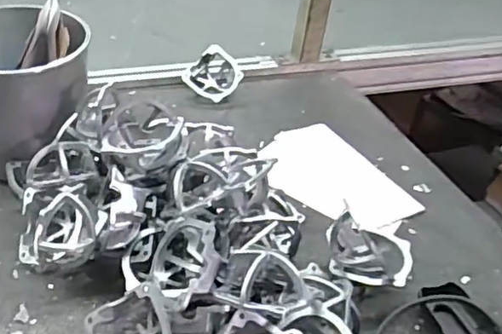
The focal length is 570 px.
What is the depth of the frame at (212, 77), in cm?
93.1
